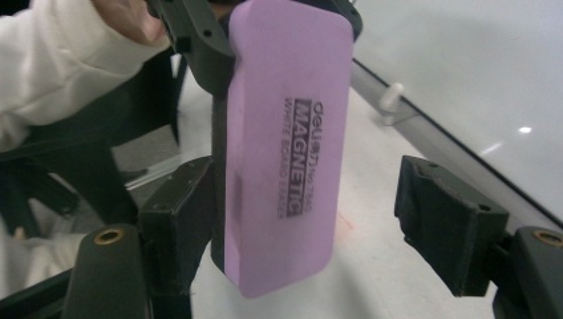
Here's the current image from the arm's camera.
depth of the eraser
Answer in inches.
4.3 inches
